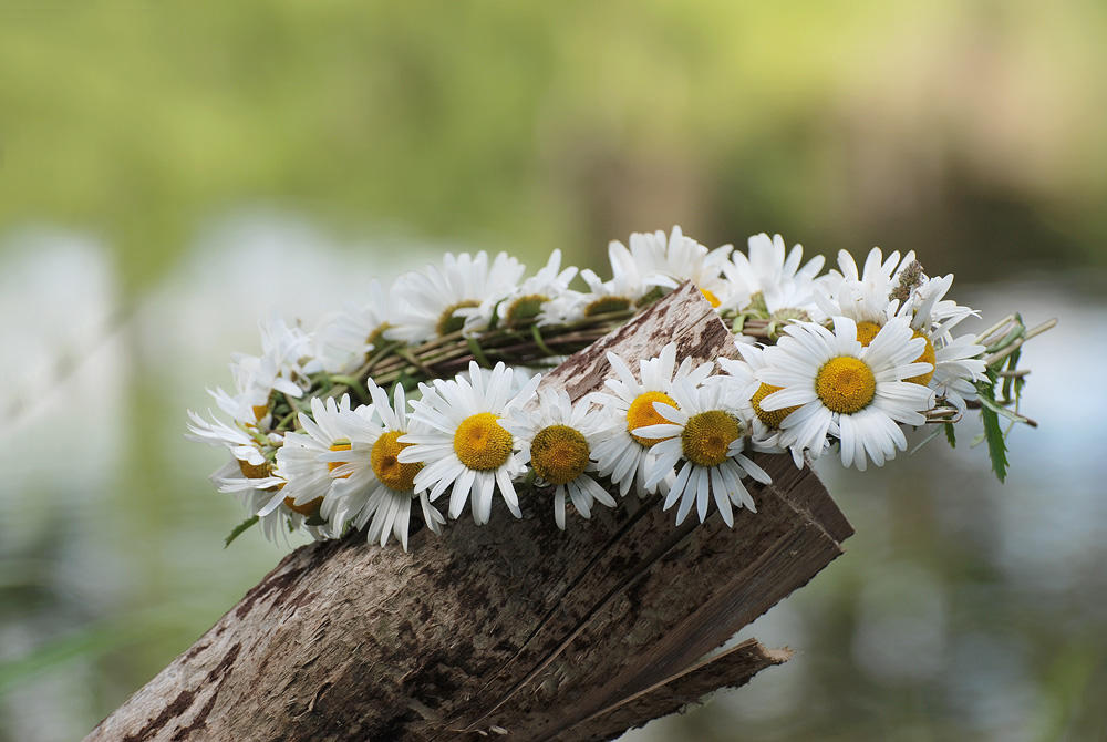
### Tell me the width of the white daisy flower at x=848, y=388 in the real world. (Unit: centimeters) No need to be exact. Write numbers in words.
Four centimetres

### How wide must the gripper open to fit around the green leaf at x=992, y=425 in centimeters? No need to be exact. Write numbers in words.
One centimetre

### camera to the green leaf at x=992, y=425 distance pls
(Unit: centimeters) No need to be exact. Write numbers in words.
Thirty-seven centimetres

### How far does the white daisy flower at x=848, y=388 lie from the point of view of this shot in centimeters? No need to be exact. Write numbers in words.
Thirty-four centimetres

